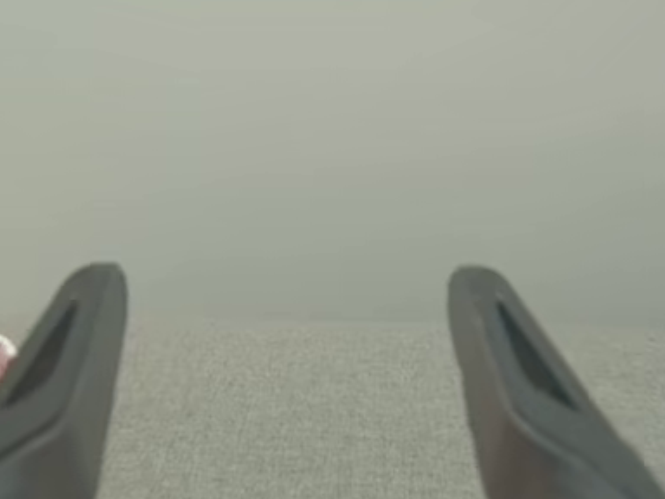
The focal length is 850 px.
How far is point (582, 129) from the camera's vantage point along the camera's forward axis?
65.9 centimetres

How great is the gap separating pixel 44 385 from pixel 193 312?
2.293 feet

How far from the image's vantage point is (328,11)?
2.115 ft

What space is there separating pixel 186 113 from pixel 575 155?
1.031ft

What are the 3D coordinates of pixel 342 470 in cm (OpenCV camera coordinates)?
(0.4, 8.4, 32.0)

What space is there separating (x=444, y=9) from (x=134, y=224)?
32.2 centimetres

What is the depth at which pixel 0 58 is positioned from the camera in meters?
0.69

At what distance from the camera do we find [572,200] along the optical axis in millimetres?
685

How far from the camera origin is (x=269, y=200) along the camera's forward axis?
28.28 inches

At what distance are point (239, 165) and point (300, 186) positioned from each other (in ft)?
0.18

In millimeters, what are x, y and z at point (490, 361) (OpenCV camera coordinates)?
(17, 12, 89)

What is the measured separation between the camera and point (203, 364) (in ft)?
1.32

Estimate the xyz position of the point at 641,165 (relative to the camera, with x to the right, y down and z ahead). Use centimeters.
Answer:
(24.3, -6.5, 66.7)

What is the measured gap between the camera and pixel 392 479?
0.32 meters

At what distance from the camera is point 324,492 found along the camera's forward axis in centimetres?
30.9

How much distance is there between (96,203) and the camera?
0.74 metres
